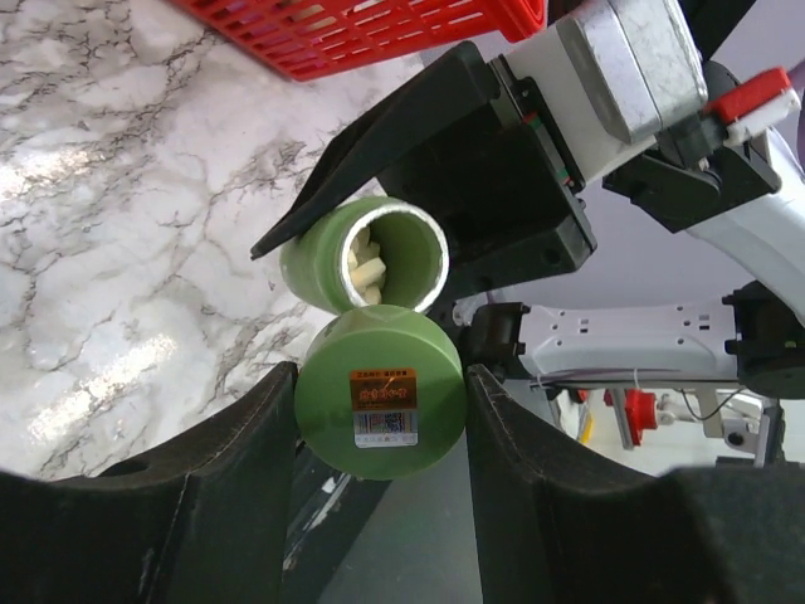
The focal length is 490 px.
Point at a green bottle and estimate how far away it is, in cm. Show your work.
Position in the image: (381, 397)
Edge pixels: (368, 308), (390, 479)
Size in the image = √((390 − 368)² + (479 − 308)²) = 172 px
Real size ≈ 5.0 cm
Distance = focal length × real size ÷ size in the image = 490 × 5.0 ÷ 172 = 14.2 cm
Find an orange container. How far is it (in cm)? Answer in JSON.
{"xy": [308, 38], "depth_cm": 40.5}
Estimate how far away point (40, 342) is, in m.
0.297
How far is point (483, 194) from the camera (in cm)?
21.6
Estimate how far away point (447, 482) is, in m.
0.656
